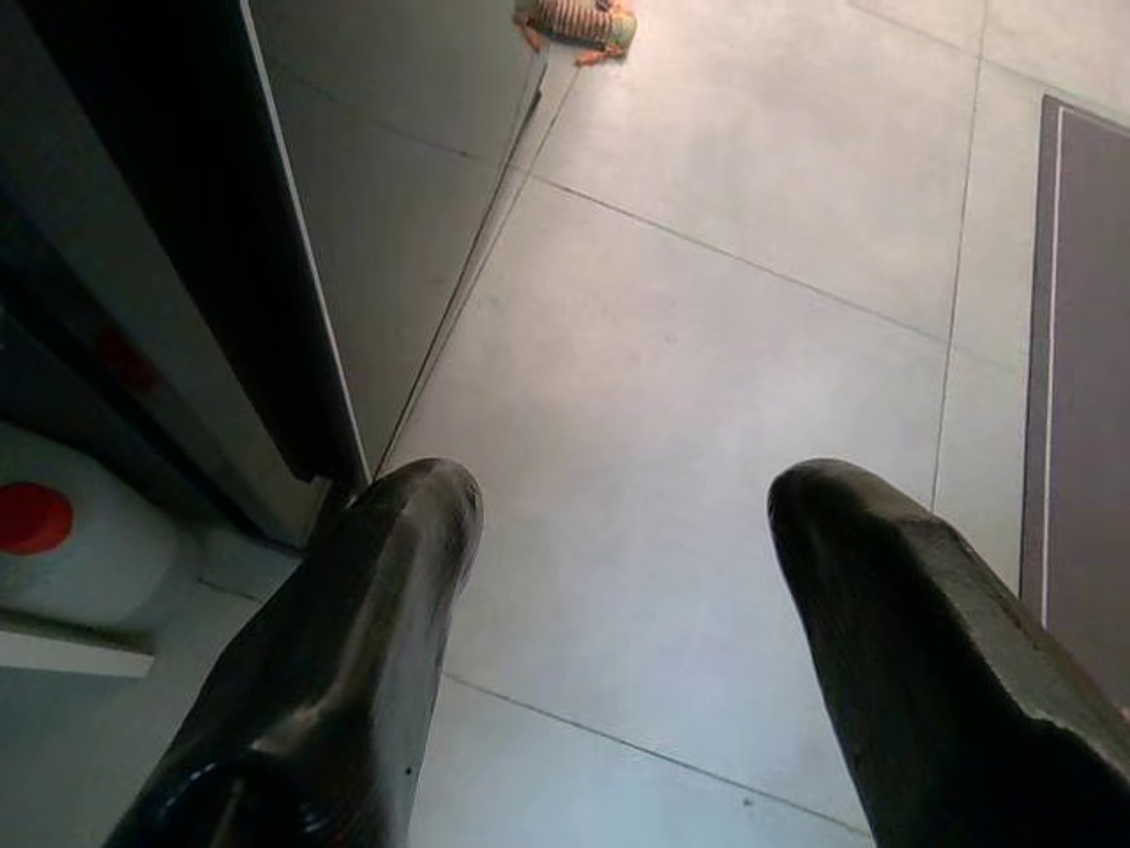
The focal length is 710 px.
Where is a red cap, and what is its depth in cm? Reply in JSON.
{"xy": [62, 532], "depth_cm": 46.6}
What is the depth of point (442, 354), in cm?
83.7
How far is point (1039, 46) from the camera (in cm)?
123.6
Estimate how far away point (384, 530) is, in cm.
7.5
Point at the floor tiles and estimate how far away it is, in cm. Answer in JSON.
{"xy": [707, 391], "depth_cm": 87.9}
